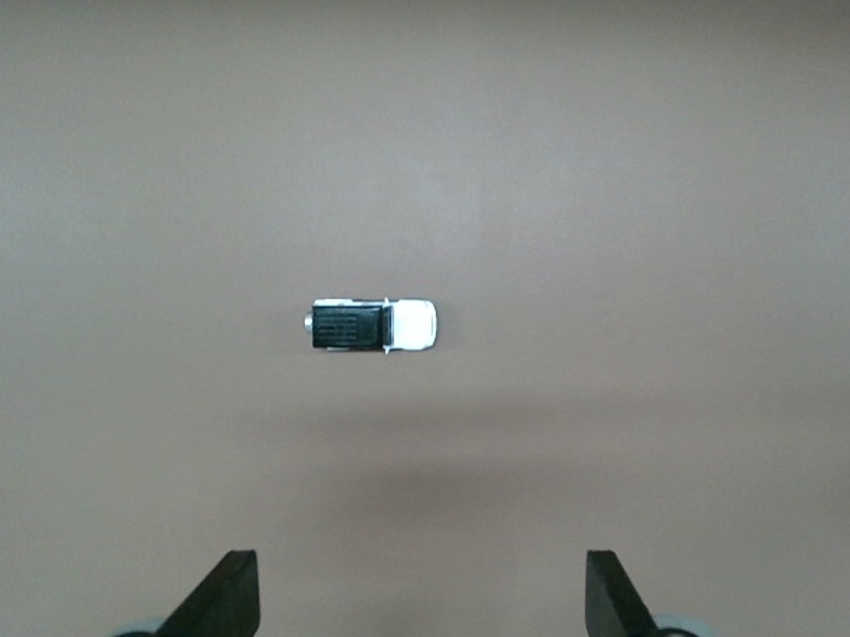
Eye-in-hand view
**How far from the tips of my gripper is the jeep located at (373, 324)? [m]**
0.413

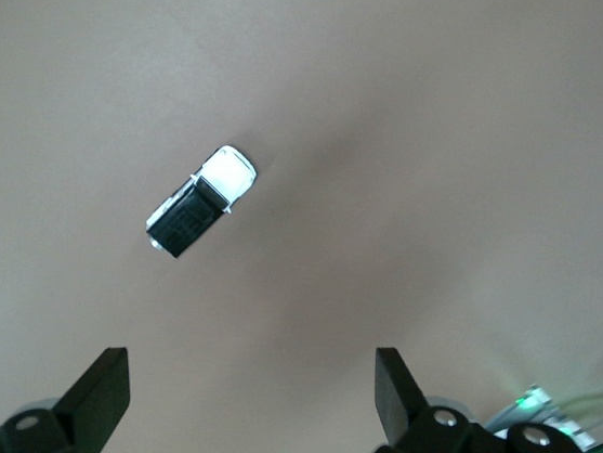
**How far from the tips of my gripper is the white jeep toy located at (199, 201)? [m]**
0.281

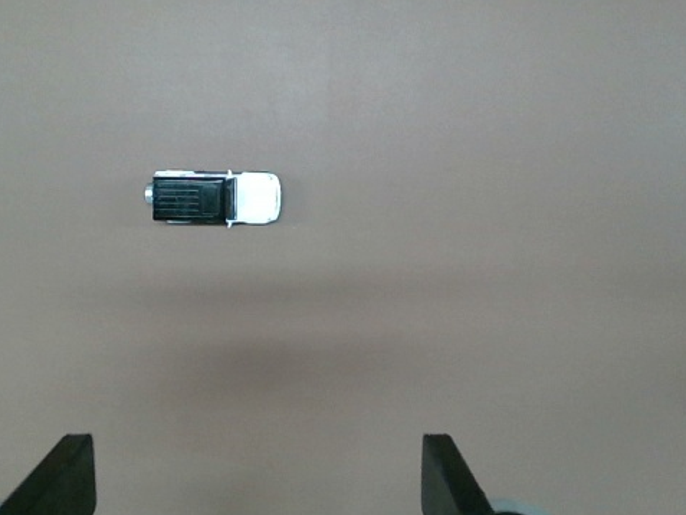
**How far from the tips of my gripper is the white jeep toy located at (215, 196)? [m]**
0.396

